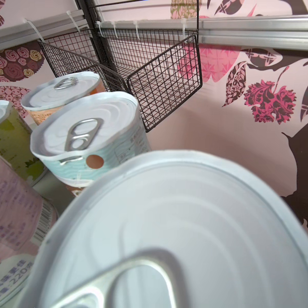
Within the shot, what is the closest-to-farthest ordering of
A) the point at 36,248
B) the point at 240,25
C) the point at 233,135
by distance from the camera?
the point at 36,248 → the point at 240,25 → the point at 233,135

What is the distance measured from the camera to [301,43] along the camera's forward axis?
0.17m

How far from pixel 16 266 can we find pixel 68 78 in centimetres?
17.0

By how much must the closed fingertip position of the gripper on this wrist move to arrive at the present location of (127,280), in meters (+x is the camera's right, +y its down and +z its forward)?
(-0.022, -0.001, -0.026)

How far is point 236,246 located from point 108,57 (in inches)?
23.36

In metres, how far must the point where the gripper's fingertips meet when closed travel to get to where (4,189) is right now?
0.10

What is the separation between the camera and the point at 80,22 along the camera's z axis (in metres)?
0.47

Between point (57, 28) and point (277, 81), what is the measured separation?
0.50m

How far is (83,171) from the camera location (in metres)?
0.11

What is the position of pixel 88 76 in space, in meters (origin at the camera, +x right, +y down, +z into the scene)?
(-0.069, -0.080, 0.198)

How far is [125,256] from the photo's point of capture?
0.09 metres

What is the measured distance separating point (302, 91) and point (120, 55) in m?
0.47

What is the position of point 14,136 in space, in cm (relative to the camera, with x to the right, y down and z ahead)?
(-12.2, -1.5, 17.2)

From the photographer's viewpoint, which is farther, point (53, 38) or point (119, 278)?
point (53, 38)

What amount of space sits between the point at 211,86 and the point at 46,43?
0.36 metres

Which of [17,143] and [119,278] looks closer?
[119,278]

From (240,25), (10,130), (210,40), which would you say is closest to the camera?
(10,130)

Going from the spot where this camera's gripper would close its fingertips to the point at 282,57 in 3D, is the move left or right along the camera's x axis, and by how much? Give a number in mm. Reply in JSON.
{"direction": "right", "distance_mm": 175}

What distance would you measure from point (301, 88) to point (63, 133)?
1.007ft

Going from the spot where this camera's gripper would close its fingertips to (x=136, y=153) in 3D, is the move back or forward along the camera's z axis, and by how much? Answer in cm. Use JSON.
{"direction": "forward", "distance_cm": 3.0}

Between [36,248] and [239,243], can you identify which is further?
[36,248]

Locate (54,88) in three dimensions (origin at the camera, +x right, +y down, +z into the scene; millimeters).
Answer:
(-99, -63, 189)

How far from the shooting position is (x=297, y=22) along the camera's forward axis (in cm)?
17.0

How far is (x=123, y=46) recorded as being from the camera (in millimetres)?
479

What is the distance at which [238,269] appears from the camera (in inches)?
2.89

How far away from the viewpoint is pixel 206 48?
30.4 cm

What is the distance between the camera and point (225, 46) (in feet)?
0.91
